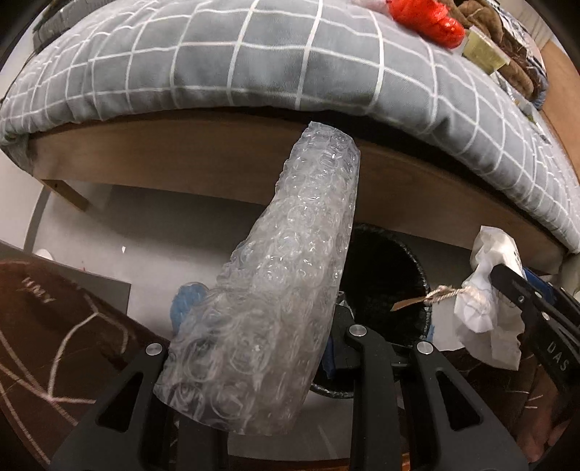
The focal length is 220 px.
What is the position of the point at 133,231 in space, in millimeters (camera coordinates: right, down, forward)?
(-459, -20, 547)

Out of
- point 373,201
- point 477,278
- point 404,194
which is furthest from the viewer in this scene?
point 373,201

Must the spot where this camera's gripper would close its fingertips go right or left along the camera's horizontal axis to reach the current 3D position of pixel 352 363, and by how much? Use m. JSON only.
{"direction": "right", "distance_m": 0.023}

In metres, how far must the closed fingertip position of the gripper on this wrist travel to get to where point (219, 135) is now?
0.168

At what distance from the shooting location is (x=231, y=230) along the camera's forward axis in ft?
1.900

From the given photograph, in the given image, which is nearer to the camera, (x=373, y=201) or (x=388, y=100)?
(x=388, y=100)

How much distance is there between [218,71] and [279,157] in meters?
0.118

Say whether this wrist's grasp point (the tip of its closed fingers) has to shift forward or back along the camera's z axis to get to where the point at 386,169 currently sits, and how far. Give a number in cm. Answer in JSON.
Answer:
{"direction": "forward", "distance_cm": 8.1}

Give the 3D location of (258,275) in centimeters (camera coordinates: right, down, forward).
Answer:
(-0.9, 1.2, 6.9)

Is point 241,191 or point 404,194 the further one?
point 241,191

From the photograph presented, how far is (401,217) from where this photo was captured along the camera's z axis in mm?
301

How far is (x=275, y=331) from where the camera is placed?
60 mm

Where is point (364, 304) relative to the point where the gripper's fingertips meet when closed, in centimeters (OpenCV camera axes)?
(18.1, 12.4, 36.2)

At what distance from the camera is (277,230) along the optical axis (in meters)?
0.078

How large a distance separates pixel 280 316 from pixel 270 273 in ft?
0.046

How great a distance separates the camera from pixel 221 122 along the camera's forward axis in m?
0.182

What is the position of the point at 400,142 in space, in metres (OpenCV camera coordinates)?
(0.112, -0.095, 0.188)

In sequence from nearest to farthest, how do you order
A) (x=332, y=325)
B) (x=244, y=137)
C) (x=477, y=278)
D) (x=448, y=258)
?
1. (x=332, y=325)
2. (x=477, y=278)
3. (x=244, y=137)
4. (x=448, y=258)

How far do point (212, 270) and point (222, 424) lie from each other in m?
0.530

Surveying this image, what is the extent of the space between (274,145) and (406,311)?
36.2 centimetres

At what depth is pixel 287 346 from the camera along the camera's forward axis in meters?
0.061

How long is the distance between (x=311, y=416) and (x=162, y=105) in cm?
71.3

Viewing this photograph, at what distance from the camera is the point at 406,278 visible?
363 millimetres

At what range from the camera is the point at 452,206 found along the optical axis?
0.242 meters

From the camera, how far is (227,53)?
0.109 meters

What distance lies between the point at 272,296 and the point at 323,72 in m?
0.134

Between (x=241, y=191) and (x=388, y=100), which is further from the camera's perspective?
(x=241, y=191)
